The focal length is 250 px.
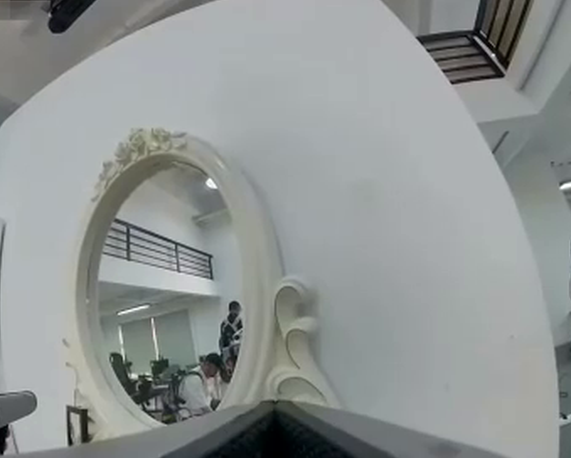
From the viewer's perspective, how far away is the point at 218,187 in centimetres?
44.9

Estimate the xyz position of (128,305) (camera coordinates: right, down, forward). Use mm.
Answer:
(-365, 166, 509)

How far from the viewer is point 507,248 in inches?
12.81

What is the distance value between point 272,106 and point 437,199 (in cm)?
36.3

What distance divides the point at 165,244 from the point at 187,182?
0.144m

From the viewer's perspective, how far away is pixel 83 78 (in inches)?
38.54

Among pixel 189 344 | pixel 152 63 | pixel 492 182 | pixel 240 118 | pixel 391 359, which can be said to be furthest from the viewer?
pixel 152 63

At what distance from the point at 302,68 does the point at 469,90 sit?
103.37 inches

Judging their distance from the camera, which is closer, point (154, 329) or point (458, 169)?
point (458, 169)

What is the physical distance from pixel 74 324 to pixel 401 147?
0.796 meters

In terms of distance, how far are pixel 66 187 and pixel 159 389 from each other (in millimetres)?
701

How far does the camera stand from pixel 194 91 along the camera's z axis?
60.7cm

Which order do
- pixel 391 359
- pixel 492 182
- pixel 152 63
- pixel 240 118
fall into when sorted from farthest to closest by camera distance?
pixel 152 63 → pixel 240 118 → pixel 492 182 → pixel 391 359

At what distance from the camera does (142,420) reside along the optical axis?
1.276ft

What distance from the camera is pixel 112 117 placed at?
710 millimetres

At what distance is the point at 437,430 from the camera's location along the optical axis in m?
0.263

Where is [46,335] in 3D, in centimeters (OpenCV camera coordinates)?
(-68.8, 27.2, 51.1)

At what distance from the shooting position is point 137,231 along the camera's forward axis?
56.2 cm

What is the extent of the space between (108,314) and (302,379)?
1.652 feet

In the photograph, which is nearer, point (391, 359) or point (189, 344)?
point (391, 359)

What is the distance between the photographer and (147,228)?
554 mm

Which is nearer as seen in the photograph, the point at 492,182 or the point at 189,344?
the point at 492,182

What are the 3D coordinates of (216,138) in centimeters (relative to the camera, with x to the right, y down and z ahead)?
(-14.4, -19.4, 52.8)
